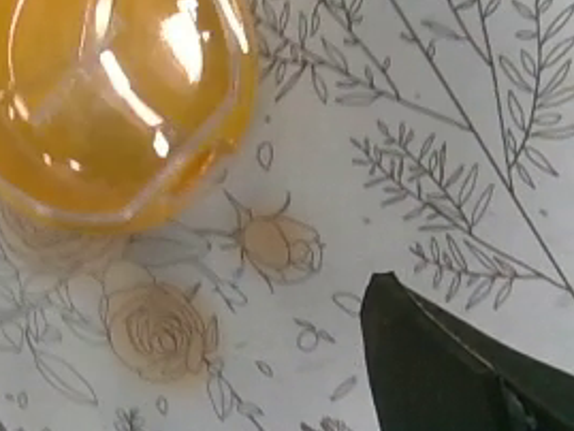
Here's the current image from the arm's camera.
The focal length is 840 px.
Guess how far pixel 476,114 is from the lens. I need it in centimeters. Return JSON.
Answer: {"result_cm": 18.2}
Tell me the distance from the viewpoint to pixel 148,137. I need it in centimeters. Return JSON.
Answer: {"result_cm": 18.5}
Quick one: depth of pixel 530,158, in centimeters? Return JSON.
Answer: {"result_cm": 18.3}
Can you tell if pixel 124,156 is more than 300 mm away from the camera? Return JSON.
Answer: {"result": false}
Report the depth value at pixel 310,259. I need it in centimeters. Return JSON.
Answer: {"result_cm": 19.7}
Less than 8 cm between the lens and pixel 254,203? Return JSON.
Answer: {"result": false}
